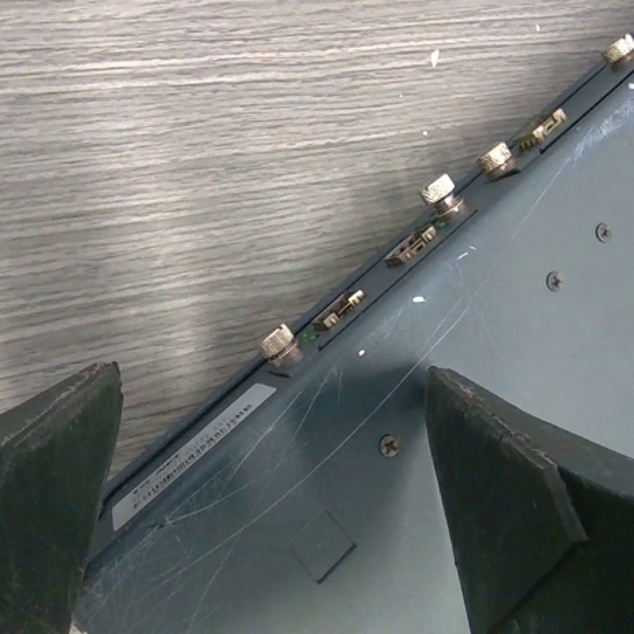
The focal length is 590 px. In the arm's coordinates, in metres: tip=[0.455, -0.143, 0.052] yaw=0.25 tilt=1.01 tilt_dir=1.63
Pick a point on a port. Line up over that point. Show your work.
Port: at (343, 306)
Going straight down, the gripper lands at: (270, 379)
Error right in the picture ≈ 0.023 m
Error up in the picture ≈ 0.020 m
Picture right, in the arm's axes = (cos(yaw), sin(yaw)) = (cos(0.25), sin(0.25)) = (0.969, 0.247)
Picture up, in the arm's axes = (-sin(yaw), cos(yaw)) = (-0.247, 0.969)
Move = error right · picture right + error up · picture up = 0.023 · (0.969, 0.247) + 0.020 · (-0.247, 0.969) = (0.017, 0.025) m
New position = tip + move = (0.455, -0.143) + (0.017, 0.025) = (0.472, -0.118) m
Distance to move = √(0.017² + 0.025²) = 0.030 m
Already lined up (within 0.02 m)? 0.030 ≥ 0.02, so no
